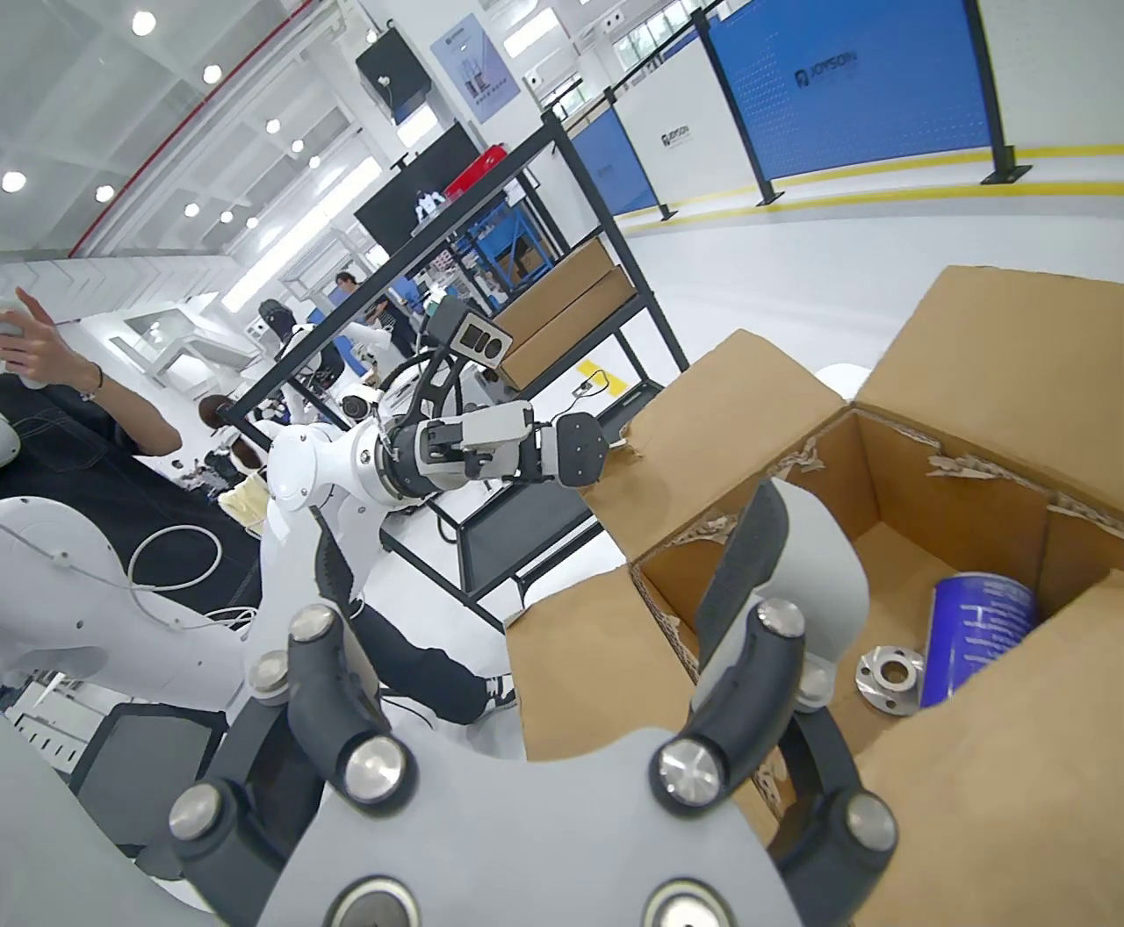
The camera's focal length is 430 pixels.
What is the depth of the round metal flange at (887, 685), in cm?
33.2
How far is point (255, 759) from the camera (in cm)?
6.6
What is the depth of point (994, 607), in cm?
27.6
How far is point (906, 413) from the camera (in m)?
0.304
